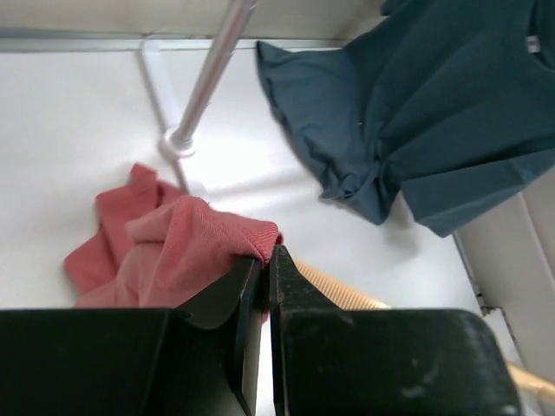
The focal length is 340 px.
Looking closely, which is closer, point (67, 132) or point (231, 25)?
point (231, 25)

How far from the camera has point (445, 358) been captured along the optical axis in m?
0.030

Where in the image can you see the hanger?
(347, 297)

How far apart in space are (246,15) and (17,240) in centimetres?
41.3

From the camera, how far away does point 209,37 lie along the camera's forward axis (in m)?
0.662

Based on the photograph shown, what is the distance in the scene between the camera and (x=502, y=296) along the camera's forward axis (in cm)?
79.4

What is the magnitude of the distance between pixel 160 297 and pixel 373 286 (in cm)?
57.1

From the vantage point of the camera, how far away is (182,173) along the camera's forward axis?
1.790 ft

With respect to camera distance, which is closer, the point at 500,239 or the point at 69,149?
the point at 69,149

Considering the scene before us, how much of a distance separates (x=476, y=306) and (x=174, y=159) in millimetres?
738

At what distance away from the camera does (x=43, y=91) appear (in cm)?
50.6

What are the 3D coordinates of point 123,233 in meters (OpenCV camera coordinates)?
(-0.220, 0.029, 0.474)

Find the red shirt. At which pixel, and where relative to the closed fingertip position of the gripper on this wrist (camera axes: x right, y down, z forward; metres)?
(173, 243), offset (-0.046, -0.002, 0.015)

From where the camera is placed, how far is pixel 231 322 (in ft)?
0.219

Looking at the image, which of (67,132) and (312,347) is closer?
(312,347)

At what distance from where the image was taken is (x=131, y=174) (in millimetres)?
517

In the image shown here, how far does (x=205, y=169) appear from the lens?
584mm

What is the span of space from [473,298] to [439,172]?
362 mm

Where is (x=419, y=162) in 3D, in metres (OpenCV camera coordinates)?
(0.266, -0.096, 0.646)
